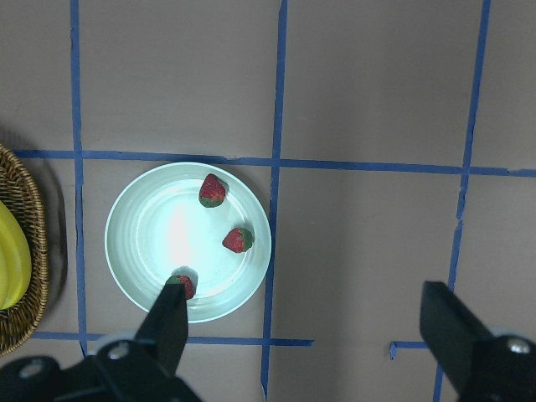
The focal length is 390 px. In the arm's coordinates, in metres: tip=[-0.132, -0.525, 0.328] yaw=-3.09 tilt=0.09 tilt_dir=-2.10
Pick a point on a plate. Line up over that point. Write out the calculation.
Plate: pixel (160, 244)
Spot straight below the gripper: (277, 196)
Offset right in the image ≈ -0.143 m
Offset up in the image ≈ -0.056 m
Image right, in the arm's axes = (cos(yaw), sin(yaw)) = (cos(-3.09), sin(-3.09)) = (-0.999, -0.052)
Image up, in the arm's axes = (-sin(yaw), cos(yaw)) = (0.052, -0.999)
Move = offset right · image right + offset up · image up = -0.143 · (-0.999, -0.052) + (-0.056) · (0.052, -0.999) = (0.140, 0.063) m
New position = tip + move = (-0.132, -0.525) + (0.140, 0.063) = (0.008, -0.462) m
Distance to move = √(0.140² + 0.063²) = 0.154 m
Already lined up (within 0.02 m)? 0.154 ≥ 0.02, so no
